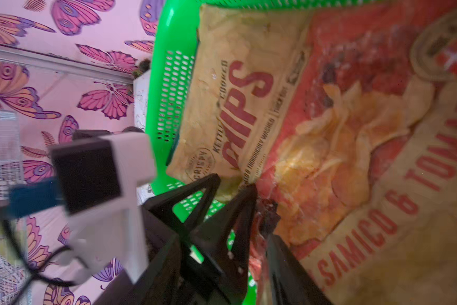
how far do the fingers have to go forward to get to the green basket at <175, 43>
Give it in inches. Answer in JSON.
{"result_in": 8.4}
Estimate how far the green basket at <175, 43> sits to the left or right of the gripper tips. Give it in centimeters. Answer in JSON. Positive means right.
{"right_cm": -7.0}
